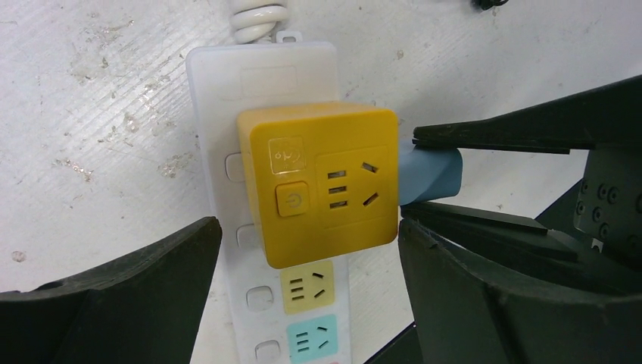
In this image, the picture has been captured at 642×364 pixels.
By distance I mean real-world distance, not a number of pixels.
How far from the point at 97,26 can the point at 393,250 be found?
0.236m

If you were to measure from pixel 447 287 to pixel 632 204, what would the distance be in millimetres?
84

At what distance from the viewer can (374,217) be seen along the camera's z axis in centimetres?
13.9

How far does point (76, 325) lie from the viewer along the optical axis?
0.063 meters

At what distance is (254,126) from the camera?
116 millimetres

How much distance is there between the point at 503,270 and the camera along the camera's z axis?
0.284 ft

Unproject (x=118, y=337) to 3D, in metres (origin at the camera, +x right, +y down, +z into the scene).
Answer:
(-0.047, 0.035, 0.076)

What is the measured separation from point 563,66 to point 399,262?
0.662 ft

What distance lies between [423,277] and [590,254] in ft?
0.200

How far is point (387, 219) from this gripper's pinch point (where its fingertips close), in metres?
0.035

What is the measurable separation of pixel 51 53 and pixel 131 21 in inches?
1.67

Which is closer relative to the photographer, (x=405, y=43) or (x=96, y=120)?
(x=96, y=120)

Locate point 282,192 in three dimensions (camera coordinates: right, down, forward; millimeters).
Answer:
(-14, 2, 124)

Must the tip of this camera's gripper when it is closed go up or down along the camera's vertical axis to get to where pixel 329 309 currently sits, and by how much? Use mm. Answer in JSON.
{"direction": "down", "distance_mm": 65}

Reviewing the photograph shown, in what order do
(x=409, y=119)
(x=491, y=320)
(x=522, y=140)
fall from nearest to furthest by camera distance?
(x=491, y=320) < (x=522, y=140) < (x=409, y=119)

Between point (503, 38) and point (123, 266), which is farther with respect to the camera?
point (503, 38)

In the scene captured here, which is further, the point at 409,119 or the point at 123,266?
the point at 409,119

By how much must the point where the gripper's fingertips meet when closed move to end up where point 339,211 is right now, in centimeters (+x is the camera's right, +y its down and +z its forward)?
(1.3, -0.7, -1.6)

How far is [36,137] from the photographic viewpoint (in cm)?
17.2

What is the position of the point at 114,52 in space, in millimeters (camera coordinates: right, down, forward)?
(-108, -71, 172)

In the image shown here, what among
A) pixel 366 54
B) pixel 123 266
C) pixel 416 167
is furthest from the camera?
pixel 366 54

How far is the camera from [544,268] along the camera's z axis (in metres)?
0.112

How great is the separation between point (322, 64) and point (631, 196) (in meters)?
0.143

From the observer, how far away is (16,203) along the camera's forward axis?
17.8 centimetres

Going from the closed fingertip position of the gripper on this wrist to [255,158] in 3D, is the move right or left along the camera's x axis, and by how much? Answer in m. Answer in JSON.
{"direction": "left", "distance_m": 0.018}

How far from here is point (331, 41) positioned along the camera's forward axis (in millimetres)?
201

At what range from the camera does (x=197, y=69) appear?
6.15 inches
